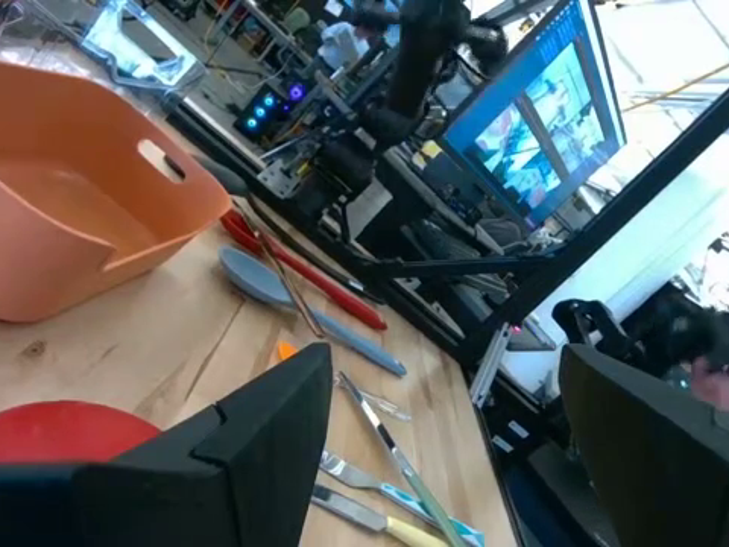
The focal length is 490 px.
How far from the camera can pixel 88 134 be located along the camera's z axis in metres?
0.355

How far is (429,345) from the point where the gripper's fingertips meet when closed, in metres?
0.449

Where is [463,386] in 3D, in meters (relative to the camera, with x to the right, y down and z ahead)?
(0.111, 0.126, 0.538)

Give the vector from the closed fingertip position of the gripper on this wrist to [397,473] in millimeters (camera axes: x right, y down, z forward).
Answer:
(5, 122, 238)

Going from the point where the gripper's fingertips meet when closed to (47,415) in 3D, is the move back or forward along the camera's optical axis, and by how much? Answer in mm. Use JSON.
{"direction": "forward", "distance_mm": 97}

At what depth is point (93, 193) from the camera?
0.352 m

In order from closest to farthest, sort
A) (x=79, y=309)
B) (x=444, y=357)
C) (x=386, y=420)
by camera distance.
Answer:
(x=79, y=309) → (x=386, y=420) → (x=444, y=357)

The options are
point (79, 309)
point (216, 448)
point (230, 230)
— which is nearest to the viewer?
point (216, 448)

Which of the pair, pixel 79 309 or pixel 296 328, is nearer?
pixel 79 309

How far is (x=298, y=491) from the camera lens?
0.085 metres

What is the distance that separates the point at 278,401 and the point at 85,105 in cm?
34.7

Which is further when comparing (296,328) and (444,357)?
(444,357)

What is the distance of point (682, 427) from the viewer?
2.51 inches

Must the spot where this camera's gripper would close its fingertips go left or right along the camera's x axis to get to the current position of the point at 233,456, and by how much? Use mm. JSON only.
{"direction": "left", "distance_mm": 35}

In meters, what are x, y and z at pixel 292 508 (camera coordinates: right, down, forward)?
(-0.012, 0.039, 0.082)

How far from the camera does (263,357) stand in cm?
33.5

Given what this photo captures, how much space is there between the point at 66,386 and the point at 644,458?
0.234 metres

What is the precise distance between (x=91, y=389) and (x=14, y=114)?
7.26 inches

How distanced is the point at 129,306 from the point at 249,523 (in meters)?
0.249

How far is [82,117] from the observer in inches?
13.76

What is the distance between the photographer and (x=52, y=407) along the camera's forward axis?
0.207 metres

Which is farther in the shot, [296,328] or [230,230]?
[230,230]

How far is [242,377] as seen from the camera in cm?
30.8

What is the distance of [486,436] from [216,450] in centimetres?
47.1

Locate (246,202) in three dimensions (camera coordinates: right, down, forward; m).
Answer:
(-0.113, -0.069, 0.490)

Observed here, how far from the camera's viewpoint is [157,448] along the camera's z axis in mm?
63

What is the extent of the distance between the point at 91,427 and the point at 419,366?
32.9 cm
